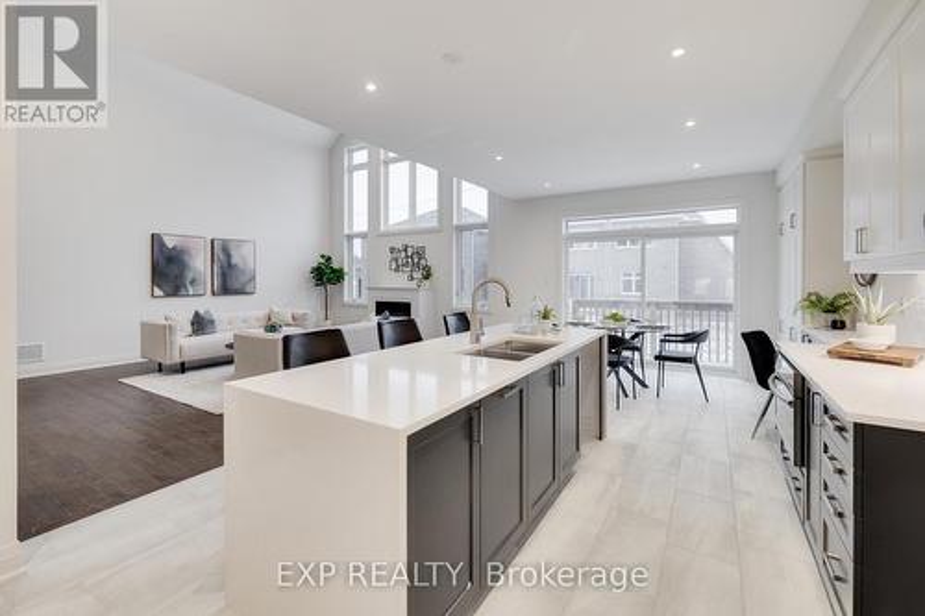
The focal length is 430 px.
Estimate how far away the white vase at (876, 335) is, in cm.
231.1
